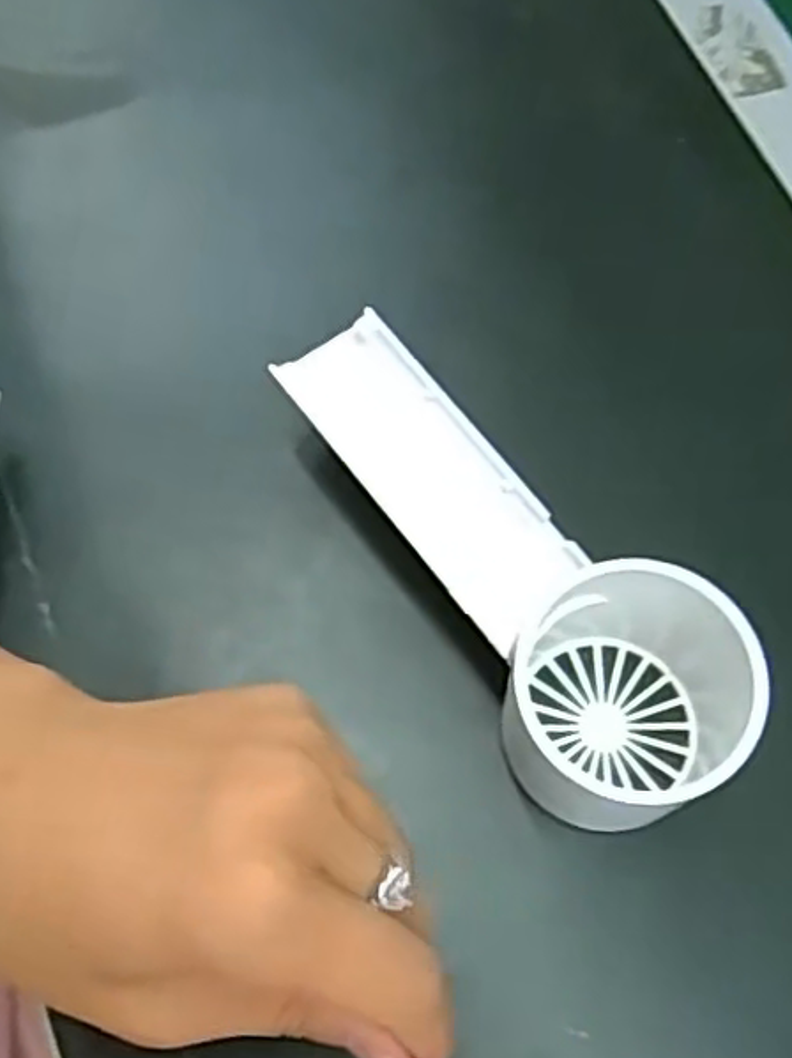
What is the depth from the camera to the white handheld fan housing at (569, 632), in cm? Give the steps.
Opposite edges: (366, 311), (671, 816)
Actual span across the view ≈ 15.7 cm
Span in pixels = √((671 − 366)² + (816 − 311)²) = 590 px
Focal length ≈ 1040 px
Distance from the camera = focal length × actual span ÷ span in pixels = 1040 × 15.7 ÷ 590 = 27.7 cm
